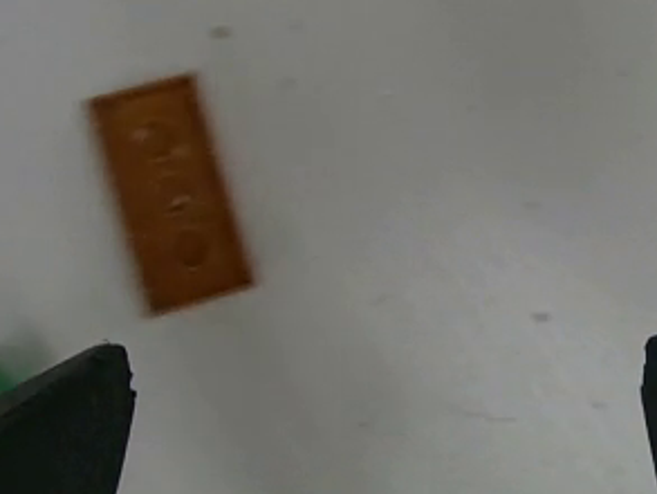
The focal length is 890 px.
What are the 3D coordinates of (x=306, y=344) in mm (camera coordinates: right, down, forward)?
(-6, 29, 265)

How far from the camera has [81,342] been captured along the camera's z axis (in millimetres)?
261

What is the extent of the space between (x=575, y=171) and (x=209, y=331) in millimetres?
123

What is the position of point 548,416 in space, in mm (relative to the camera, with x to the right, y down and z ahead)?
(68, 52, 269)

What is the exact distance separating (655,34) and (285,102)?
4.85 inches

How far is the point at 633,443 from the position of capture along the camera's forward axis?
0.269 meters

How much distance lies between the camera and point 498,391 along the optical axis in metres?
0.268

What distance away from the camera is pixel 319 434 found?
0.264 meters

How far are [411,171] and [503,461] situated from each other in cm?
9.3

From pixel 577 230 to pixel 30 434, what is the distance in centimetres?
19.9

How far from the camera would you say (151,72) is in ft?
0.883

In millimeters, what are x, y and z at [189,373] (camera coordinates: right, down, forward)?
(-40, 37, 262)

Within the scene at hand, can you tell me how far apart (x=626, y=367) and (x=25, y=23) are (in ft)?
0.686

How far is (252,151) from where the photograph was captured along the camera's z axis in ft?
0.883

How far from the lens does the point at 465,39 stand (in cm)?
27.7

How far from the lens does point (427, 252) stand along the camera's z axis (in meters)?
0.270

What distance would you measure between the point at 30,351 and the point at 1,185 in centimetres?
4.8

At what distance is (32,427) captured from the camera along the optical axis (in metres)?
0.116
